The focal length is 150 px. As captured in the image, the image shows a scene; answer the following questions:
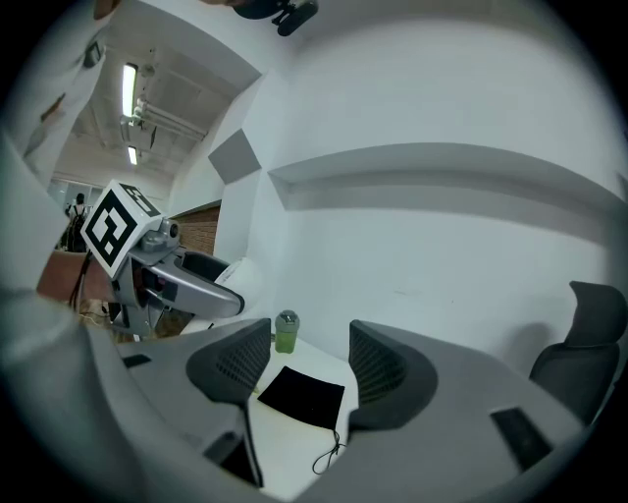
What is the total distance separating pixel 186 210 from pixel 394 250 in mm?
2367

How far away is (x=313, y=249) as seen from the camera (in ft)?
2.120

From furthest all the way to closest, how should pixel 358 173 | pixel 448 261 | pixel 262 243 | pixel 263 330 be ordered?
1. pixel 262 243
2. pixel 358 173
3. pixel 448 261
4. pixel 263 330

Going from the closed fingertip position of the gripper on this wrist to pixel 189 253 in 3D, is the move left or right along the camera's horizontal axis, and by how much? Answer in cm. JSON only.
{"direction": "left", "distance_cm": 16.1}

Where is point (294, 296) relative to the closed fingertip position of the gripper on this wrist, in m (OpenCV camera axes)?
(-0.085, 0.174, 0.572)

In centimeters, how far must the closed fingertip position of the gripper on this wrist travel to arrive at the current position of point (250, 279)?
7.9

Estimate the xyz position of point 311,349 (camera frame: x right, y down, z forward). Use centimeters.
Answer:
(-1.1, 39.6, 51.6)

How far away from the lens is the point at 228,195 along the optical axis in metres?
0.772

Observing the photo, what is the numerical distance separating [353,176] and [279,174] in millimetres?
343

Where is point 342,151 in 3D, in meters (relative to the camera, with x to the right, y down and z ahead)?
(0.094, -0.315, 0.430)

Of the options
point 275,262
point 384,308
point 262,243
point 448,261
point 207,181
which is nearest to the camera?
point 448,261

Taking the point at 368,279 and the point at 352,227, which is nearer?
the point at 368,279

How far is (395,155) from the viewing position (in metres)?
0.390

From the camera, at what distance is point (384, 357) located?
6.8 centimetres

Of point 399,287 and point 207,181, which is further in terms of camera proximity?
point 207,181

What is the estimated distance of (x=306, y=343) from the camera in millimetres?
553

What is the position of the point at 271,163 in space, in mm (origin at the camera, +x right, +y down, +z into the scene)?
(-198, -391, 616)

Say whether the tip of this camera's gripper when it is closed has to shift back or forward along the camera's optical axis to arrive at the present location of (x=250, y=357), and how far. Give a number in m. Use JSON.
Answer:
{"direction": "back", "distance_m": 0.035}

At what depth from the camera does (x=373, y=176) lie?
52.4 centimetres

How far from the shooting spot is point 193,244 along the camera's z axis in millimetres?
1657

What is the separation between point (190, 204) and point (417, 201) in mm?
2220

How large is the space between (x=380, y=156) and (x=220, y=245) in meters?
0.867

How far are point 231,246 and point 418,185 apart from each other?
2.774 ft

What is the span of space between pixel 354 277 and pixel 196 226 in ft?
6.799

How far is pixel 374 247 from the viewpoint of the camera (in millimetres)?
510

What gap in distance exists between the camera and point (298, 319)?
49.0cm

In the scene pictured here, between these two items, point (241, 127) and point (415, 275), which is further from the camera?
point (241, 127)
